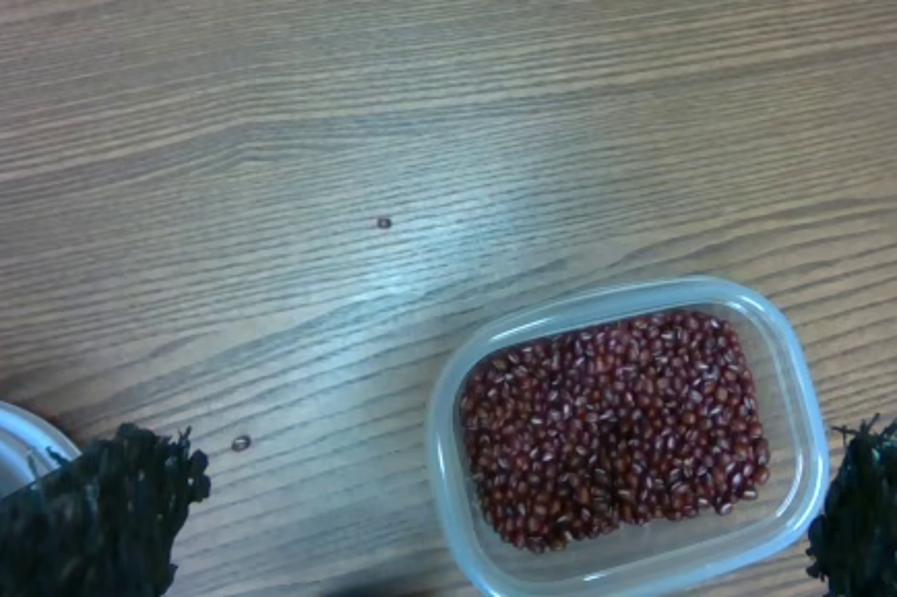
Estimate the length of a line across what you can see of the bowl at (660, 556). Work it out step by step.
True size ≈ 15.9 cm
Opposite edges: (430, 487), (815, 398)
Size in the image = √((815 - 430)² + (487 - 398)²) = 395 px
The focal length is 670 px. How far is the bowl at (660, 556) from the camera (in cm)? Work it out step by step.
Depth = focal length · true size / size in the image = 670 · 15.9 / 395 = 27.0 cm
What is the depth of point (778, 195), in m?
0.363
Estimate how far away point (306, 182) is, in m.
0.341
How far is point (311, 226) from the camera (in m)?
0.338
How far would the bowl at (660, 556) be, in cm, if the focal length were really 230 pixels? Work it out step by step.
Depth = focal length · true size / size in the image = 230 · 15.9 / 395 = 9.3 cm
